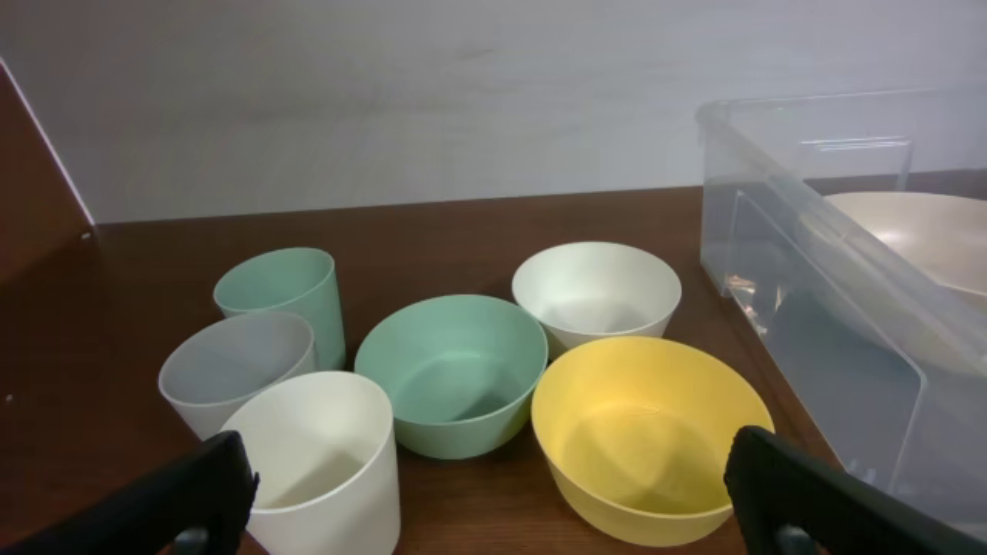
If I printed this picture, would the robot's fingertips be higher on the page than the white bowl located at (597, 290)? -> no
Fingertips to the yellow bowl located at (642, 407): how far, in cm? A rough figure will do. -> 24
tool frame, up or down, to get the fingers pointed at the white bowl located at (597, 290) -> down
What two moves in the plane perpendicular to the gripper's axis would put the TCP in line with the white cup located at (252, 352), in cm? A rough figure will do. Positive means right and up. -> -15, -10
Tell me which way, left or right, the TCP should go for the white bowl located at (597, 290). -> right
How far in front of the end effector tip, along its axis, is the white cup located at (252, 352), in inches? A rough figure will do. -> 7
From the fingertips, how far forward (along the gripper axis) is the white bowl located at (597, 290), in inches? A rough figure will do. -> 12
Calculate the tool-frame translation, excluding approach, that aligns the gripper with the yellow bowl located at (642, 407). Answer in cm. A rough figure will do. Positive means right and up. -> 9, -14
